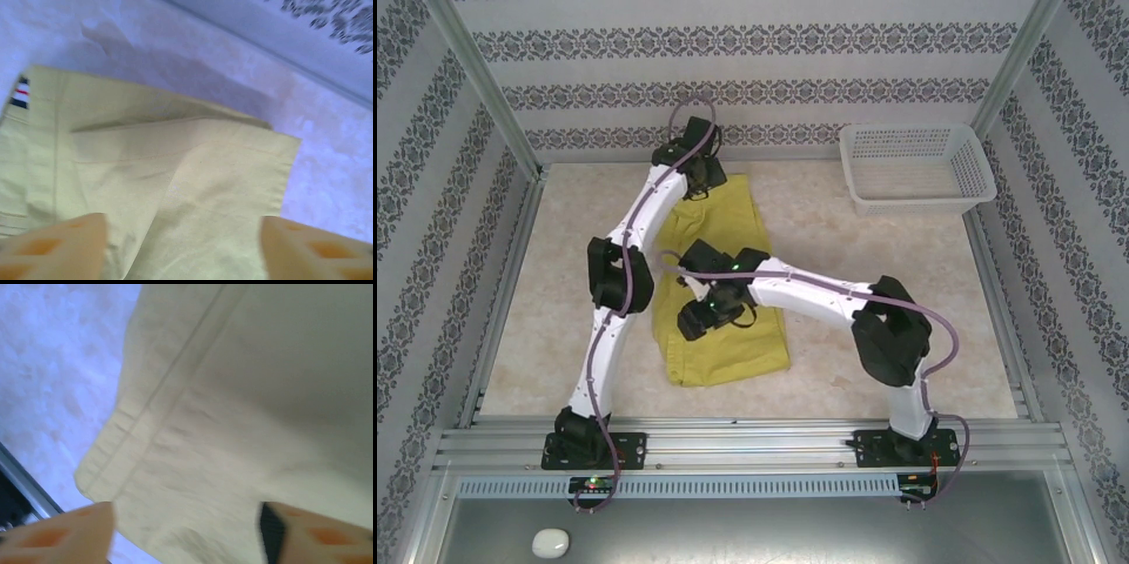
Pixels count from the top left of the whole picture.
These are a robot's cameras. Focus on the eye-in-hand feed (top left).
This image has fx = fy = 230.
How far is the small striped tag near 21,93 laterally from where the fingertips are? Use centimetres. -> 11.4 to the left
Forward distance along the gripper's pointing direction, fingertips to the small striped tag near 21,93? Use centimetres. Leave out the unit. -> 8.7
